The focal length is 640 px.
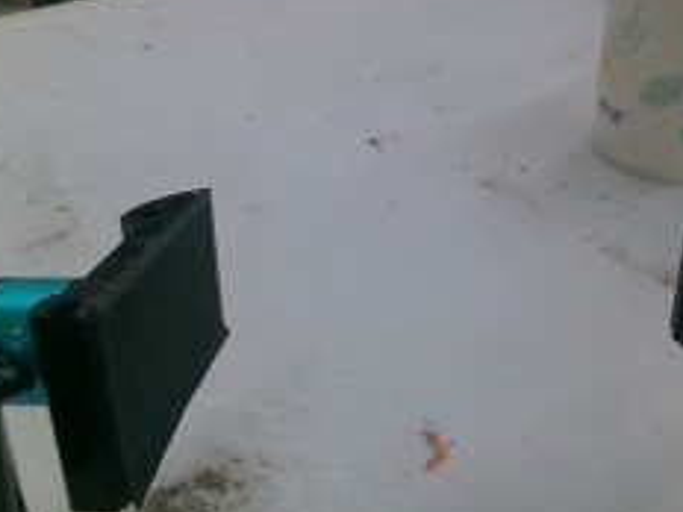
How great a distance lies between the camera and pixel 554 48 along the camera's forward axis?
1.069 feet

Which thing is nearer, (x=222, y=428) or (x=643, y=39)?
(x=222, y=428)

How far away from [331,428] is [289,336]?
0.104 feet

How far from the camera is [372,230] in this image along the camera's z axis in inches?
8.22

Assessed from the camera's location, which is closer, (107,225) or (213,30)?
(107,225)

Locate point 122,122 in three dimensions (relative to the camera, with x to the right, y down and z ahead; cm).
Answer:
(-9.1, -5.7, 27.3)

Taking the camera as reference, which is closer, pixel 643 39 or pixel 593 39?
pixel 643 39

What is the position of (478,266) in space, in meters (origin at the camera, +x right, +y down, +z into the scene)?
(0.042, 0.003, 0.194)

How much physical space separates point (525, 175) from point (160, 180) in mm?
134

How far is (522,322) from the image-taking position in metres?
0.175

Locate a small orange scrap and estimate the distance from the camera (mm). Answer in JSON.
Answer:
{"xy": [434, 448], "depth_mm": 145}

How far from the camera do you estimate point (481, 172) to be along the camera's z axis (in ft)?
0.771

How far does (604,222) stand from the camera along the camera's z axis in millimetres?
208

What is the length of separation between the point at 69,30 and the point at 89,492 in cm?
34.3

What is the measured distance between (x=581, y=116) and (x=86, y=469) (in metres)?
0.248

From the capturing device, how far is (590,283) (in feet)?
0.608

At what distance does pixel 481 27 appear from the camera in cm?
35.1

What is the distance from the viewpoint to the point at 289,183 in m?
0.232
